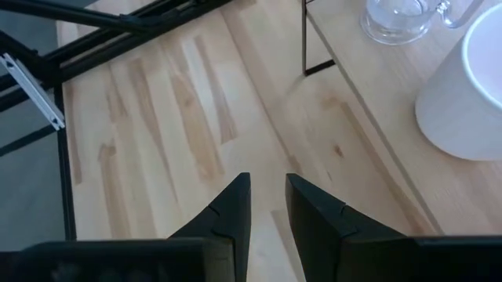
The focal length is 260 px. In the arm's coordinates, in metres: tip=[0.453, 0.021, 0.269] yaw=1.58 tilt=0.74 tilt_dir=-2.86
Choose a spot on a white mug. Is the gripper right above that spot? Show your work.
White mug: pixel (459, 99)
Spot straight below the gripper: (304, 219)
Gap right in the picture ≈ 0.110 m
Gap up in the picture ≈ 0.060 m
Picture right, in the arm's axes = (cos(yaw), sin(yaw)) = (cos(1.58), sin(1.58)) = (-0.009, 1.000)
Picture up, in the arm's axes = (-sin(yaw), cos(yaw)) = (-1.000, -0.009)
Move = gap right × picture right + gap up × picture up = 0.110 × (-0.009, 1.000) + 0.060 × (-1.000, -0.009) = (-0.061, 0.109) m
New position = tip + move = (0.453, 0.021) + (-0.061, 0.109) = (0.392, 0.130) m
Distance to move = √((-0.061)² + 0.109²) = 0.125 m
Lined up (within 0.02 m)? 0.125 ≥ 0.02, so no
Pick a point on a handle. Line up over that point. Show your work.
Handle: pixel (449, 22)
Spot straight below the gripper: (304, 219)
Gap right in the picture ≈ 0.160 m
Gap up in the picture ≈ 0.178 m
Picture right, in the arm's axes = (cos(yaw), sin(yaw)) = (cos(1.58), sin(1.58)) = (-0.009, 1.000)
Picture up, in the arm's axes = (-sin(yaw), cos(yaw)) = (-1.000, -0.009)
Move = gap right × picture right + gap up × picture up = 0.160 × (-0.009, 1.000) + 0.178 × (-1.000, -0.009) = (-0.179, 0.158) m
New position = tip + move = (0.453, 0.021) + (-0.179, 0.158) = (0.274, 0.179) m
Distance to move = √((-0.179)² + 0.158²) = 0.239 m
Lined up before moving (within 0.02 m)? 0.239 ≥ 0.02, so no
